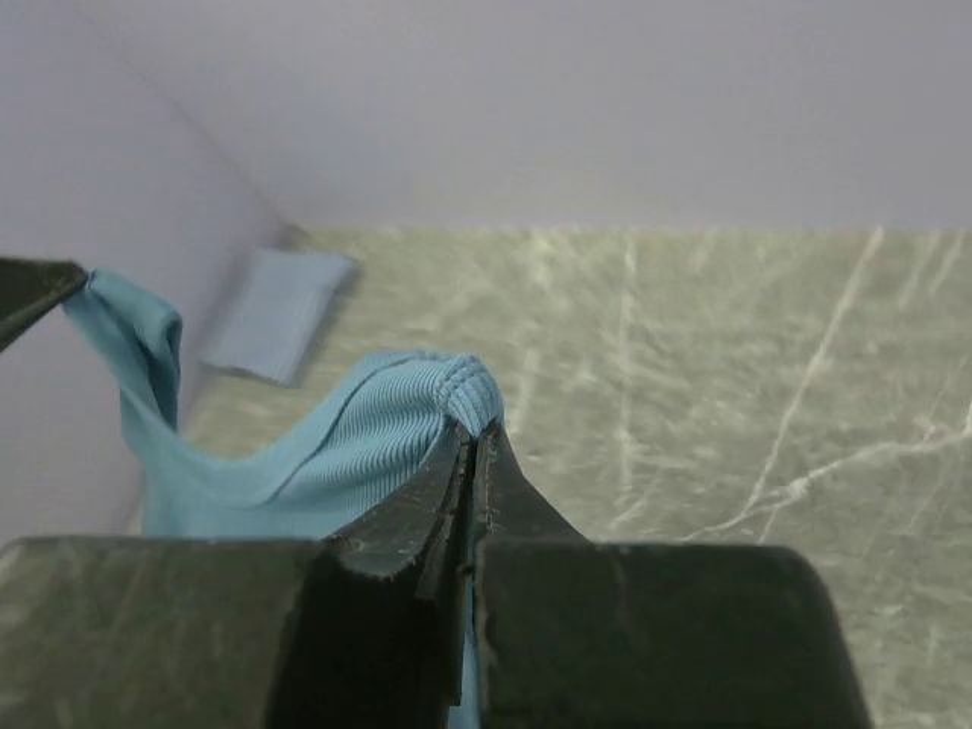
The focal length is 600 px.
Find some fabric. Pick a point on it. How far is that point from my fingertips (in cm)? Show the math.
Where the fingertips would meet: at (476, 435), depth ≈ 14.9 cm
Fabric: at (271, 319), depth ≈ 81.8 cm
Ahead = object depth - fingertip depth = 81.8 - 14.9 = 66.9 cm
Right of the fingertips ≈ -30.7 cm
Down from the fingertips ≈ -7.6 cm
Total distance = √(ahead² + right² + down²) = √(66.9² + (-30.7)² + (-7.6)²) = 74.0 cm
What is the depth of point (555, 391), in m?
0.617
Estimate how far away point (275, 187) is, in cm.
88.5
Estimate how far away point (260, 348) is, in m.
0.802
